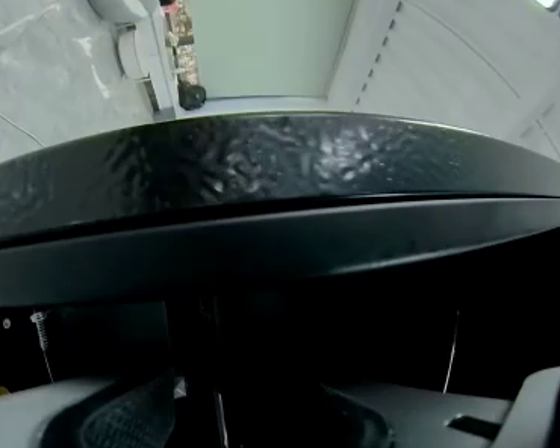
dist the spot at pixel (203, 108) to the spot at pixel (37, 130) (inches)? Straight-line distance, the spot at pixel (203, 108) to the spot at pixel (37, 130): 103.5 inches.
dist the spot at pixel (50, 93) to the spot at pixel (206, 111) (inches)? Straight-line distance, the spot at pixel (50, 93) to the spot at pixel (206, 111): 95.8 inches.
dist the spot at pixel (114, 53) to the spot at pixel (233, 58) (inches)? Straight-line distance, the spot at pixel (114, 53) to the spot at pixel (233, 58): 60.6 inches.
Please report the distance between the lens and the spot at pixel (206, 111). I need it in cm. Along the camera's viewing axis, the spot at pixel (206, 111) is 284.7 centimetres out.
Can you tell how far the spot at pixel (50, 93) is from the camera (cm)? The range from the camera to the spot at pixel (50, 93) is 60.2 centimetres.
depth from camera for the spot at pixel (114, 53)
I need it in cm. The spot at pixel (114, 53) sits 131.0 centimetres from the camera.
